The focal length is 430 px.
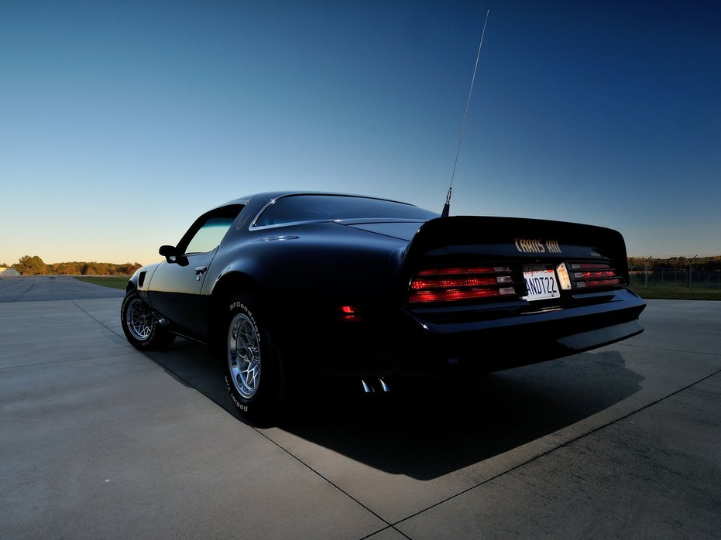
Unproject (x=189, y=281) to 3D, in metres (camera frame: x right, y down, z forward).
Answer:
(-1.30, 0.09, 3.22)

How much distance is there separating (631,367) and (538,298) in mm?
2061

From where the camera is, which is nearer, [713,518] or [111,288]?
[713,518]

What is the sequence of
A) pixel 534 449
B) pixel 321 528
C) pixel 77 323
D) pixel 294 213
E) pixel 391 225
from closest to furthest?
pixel 321 528
pixel 534 449
pixel 391 225
pixel 294 213
pixel 77 323

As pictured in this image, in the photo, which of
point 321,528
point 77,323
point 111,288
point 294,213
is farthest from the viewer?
point 111,288

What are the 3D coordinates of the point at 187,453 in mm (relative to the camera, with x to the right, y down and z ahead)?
(-788, 833, 1928)

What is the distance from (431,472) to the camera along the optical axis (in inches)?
69.3

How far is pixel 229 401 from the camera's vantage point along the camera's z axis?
2685 mm

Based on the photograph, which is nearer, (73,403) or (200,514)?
(200,514)

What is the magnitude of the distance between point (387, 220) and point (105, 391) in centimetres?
222

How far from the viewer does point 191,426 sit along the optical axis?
2258 mm

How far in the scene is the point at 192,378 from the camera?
3226 millimetres

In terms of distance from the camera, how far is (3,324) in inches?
252

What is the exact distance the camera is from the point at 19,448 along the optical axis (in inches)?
77.7

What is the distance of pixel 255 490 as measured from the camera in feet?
5.31

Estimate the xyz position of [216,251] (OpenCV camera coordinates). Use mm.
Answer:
(-1012, -134, 2985)

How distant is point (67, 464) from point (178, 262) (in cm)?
191

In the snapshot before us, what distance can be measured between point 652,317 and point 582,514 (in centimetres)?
653

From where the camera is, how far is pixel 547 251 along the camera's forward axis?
2134mm

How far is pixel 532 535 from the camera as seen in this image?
135cm

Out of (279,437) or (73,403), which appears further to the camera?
(73,403)

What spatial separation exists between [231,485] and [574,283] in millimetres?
1865

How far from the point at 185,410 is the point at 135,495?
96cm
